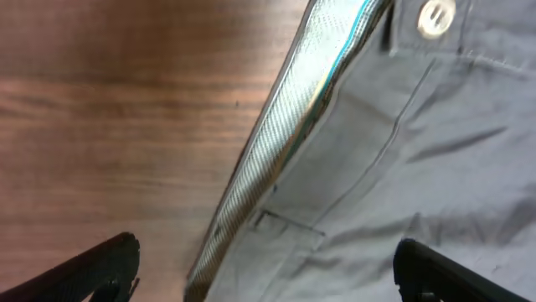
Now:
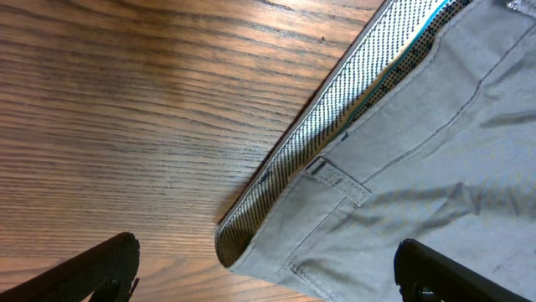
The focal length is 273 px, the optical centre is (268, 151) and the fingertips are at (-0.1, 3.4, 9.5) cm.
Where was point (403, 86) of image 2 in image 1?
[314, 136]
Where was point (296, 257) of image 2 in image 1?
out of view
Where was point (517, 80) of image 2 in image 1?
[434, 112]
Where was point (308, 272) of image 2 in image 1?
out of view
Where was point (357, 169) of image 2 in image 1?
[299, 215]
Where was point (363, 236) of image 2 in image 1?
[325, 279]
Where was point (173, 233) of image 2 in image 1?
[148, 293]
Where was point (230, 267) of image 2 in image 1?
out of view
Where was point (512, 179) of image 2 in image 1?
[472, 205]
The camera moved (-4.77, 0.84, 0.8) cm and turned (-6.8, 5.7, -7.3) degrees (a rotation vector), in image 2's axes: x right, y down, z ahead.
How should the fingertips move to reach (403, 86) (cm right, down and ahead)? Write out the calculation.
Match in image 1: (314, 136)
Lens distortion: small
Corrected for the turn = (314, 136) rotated by (6.8, -5.7, 7.3) degrees = (290, 108)
Parallax in x = 290 - 403 = -113 px
Pixels from centre = 290 - 268 = 22 px
Depth = (focal length * move right - pixels from centre * move ahead) / parallax = (273 * (-4.77) - 22 * 0.8) / (-113) = (-1302.21 - 17.6) / (-113) = -1319.81 / (-113) = 11.7 cm
Right of the camera = (x - centre x) * depth / focal length = (403 - 268) * 11.7 / 273 = 5.8 cm
Down from the camera = (y - centre y) * depth / focal length = (86 - 151) * 11.7 / 273 = -2.8 cm
Offset = (right, down, depth) - fingertips = (5.8, -2.8, 11.7) - (-0.1, 3.4, 9.5) = (5.9, -6.2, 2.2) cm
If I closed now, would that point be between the fingertips? no
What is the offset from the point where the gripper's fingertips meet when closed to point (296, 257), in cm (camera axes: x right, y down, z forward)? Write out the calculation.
Match in image 1: out of view, so can't triangulate
Depth ~ 16.5 cm
Right of the camera = (x - centre x) * depth / focal length = (296 - 268) * 16.5 / 273 = 1.7 cm
Down from the camera = (y - centre y) * depth / focal length = (257 - 151) * 16.5 / 273 = 6.4 cm
Offset = (right, down, depth) - fingertips = (1.7, 6.4, 16.5) - (-0.1, 3.4, 9.5) = (1.8, 3.0, 7.0) cm
If I closed now, would that point be between the fingertips? no
